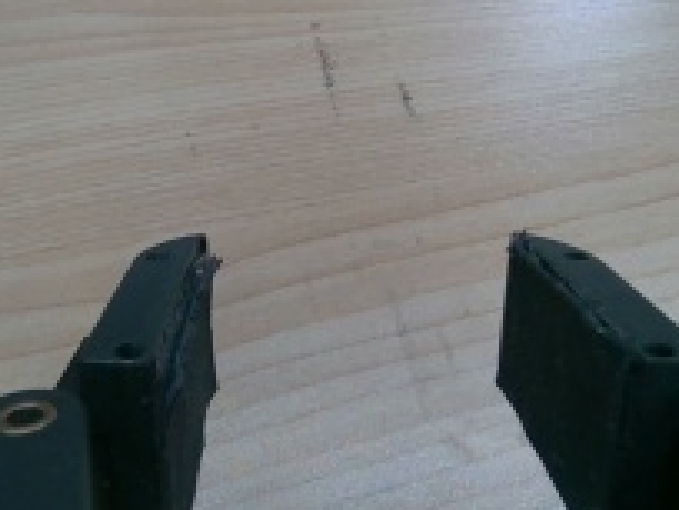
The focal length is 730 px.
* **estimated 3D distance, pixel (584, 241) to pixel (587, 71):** 6.2 cm.
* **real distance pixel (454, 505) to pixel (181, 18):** 17.0 cm.
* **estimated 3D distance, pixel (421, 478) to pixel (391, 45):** 13.4 cm.
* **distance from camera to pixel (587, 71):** 22.1 cm.
